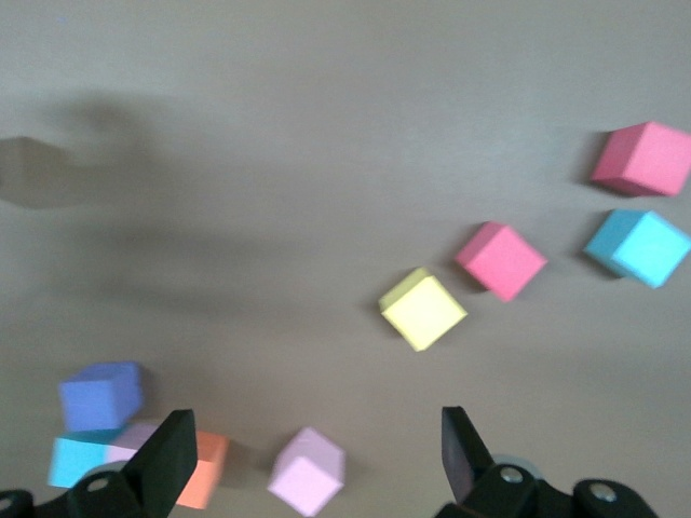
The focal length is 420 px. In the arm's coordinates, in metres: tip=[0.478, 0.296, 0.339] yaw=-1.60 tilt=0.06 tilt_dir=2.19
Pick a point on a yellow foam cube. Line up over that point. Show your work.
Yellow foam cube: at (418, 307)
Where the gripper would land: (351, 266)
Offset right in the image: about 0.074 m
Offset up in the image: about -0.035 m
Image right, in the arm's axes = (cos(yaw), sin(yaw)) = (cos(-1.60), sin(-1.60)) = (-0.029, -1.000)
Image up, in the arm's axes = (-sin(yaw), cos(yaw)) = (1.000, -0.029)
Move = offset right * image right + offset up * image up = 0.074 * (-0.029, -1.000) + (-0.035) * (1.000, -0.029) = (-0.037, -0.073) m
New position = tip + move = (0.478, 0.296) + (-0.037, -0.073) = (0.441, 0.223) m
Length of the move = sqrt((-0.037)^2 + (-0.073)^2) = 0.082 m
Lined up to begin with (within 0.02 m)? 0.082 >= 0.02, so no
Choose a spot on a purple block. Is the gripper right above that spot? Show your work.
Purple block: at (308, 475)
Where the gripper would land: (351, 266)
Offset right in the image: about -0.049 m
Offset up in the image: about -0.233 m
Image right, in the arm's axes = (cos(yaw), sin(yaw)) = (cos(-1.60), sin(-1.60)) = (-0.029, -1.000)
Image up, in the arm's axes = (-sin(yaw), cos(yaw)) = (1.000, -0.029)
Move = offset right * image right + offset up * image up = -0.049 * (-0.029, -1.000) + (-0.233) * (1.000, -0.029) = (-0.232, 0.056) m
New position = tip + move = (0.478, 0.296) + (-0.232, 0.056) = (0.246, 0.352) m
Length of the move = sqrt((-0.232)^2 + 0.056^2) = 0.239 m
Lined up (within 0.02 m)? 0.239 >= 0.02, so no
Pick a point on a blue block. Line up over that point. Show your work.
Blue block: at (102, 396)
Where the gripper would land: (351, 266)
Offset right in the image: about -0.288 m
Offset up in the image: about -0.141 m
Image right, in the arm's axes = (cos(yaw), sin(yaw)) = (cos(-1.60), sin(-1.60)) = (-0.029, -1.000)
Image up, in the arm's axes = (-sin(yaw), cos(yaw)) = (1.000, -0.029)
Move = offset right * image right + offset up * image up = -0.288 * (-0.029, -1.000) + (-0.141) * (1.000, -0.029) = (-0.133, 0.292) m
New position = tip + move = (0.478, 0.296) + (-0.133, 0.292) = (0.345, 0.588) m
Length of the move = sqrt((-0.133)^2 + 0.292^2) = 0.321 m
Lined up to begin with (within 0.02 m)? 0.321 >= 0.02, so no
